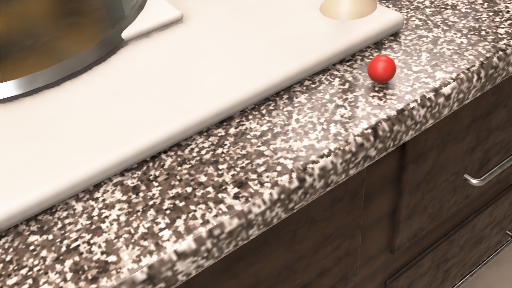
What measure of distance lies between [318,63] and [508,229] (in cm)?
94.2

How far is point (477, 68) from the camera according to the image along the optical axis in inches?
19.22

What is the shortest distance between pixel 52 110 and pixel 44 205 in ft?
0.44

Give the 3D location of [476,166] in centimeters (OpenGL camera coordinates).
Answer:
(39.4, -4.0, -76.1)

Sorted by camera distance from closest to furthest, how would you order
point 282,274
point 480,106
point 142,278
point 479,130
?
1. point 142,278
2. point 282,274
3. point 480,106
4. point 479,130

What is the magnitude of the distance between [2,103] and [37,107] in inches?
2.09

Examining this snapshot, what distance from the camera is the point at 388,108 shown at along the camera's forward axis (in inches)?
17.84

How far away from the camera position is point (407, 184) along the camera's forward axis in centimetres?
63.9

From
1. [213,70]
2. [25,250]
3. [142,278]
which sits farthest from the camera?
[213,70]

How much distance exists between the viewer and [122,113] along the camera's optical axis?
465mm

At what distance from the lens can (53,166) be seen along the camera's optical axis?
16.33 inches

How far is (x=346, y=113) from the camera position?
0.46 metres

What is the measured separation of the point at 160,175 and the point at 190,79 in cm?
13.2

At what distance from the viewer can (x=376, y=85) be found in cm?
48.5

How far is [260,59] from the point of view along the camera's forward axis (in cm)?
51.0

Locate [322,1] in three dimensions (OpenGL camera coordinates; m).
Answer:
(0.094, 0.202, -0.602)

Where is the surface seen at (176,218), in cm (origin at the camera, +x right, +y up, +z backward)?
(-7.1, -6.7, -38.0)

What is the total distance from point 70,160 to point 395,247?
566mm

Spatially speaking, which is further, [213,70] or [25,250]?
[213,70]

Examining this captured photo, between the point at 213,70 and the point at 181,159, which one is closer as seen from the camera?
the point at 181,159

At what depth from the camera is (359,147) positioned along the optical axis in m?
0.43

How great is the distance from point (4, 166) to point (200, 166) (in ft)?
0.64

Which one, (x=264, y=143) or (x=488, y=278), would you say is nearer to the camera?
(x=264, y=143)
